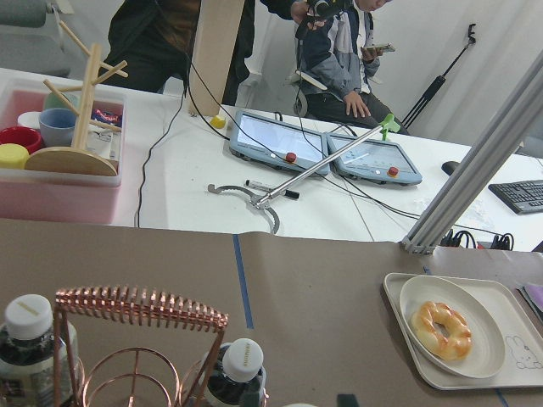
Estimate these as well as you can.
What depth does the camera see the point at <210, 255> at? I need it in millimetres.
Estimated at 668 millimetres.
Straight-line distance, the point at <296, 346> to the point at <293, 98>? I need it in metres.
Close to 2.004 metres.
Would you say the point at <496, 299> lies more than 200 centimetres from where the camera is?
No.
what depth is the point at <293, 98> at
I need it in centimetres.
About 239.4 centimetres.
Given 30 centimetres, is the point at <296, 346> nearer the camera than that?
No.
